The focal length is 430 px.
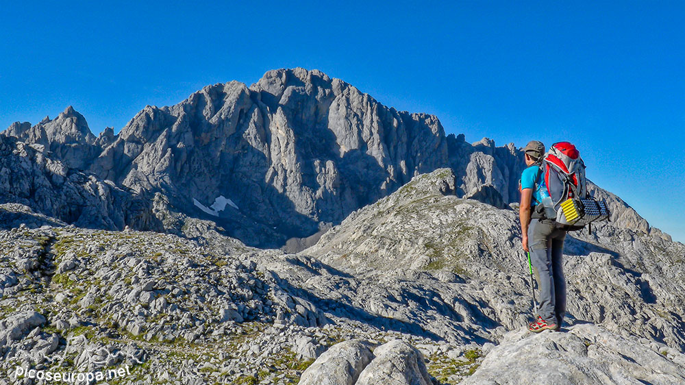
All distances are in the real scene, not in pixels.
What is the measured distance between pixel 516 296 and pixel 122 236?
40.3 meters

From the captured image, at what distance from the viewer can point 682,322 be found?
52.0 meters

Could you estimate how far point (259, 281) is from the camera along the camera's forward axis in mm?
18562

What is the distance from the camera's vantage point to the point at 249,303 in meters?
16.5

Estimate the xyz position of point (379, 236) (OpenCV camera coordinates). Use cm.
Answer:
(617, 718, 7138)

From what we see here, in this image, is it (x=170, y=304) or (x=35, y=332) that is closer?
(x=35, y=332)

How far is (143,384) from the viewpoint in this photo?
10906mm

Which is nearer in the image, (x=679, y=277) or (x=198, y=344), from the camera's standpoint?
(x=198, y=344)

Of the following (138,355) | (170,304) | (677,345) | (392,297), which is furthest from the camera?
(677,345)

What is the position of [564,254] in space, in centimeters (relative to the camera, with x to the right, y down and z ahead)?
(3267, 914, 6372)

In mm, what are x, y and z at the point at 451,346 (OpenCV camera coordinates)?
(3170, 4490, 12617)

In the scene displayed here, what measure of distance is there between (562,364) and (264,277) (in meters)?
13.4

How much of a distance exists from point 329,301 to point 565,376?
21.7 m

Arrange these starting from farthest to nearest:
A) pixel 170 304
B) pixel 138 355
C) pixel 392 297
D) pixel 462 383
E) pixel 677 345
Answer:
pixel 677 345 → pixel 392 297 → pixel 170 304 → pixel 138 355 → pixel 462 383

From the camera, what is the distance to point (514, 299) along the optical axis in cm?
4666

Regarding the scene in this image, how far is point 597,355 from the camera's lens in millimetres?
8594

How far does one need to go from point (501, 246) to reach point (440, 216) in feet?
45.2

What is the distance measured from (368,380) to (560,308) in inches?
197

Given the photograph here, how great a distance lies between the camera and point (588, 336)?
972 centimetres

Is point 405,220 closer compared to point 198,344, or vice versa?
point 198,344

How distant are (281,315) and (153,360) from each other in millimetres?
5475

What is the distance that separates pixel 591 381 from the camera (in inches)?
303

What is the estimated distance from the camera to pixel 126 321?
1437cm
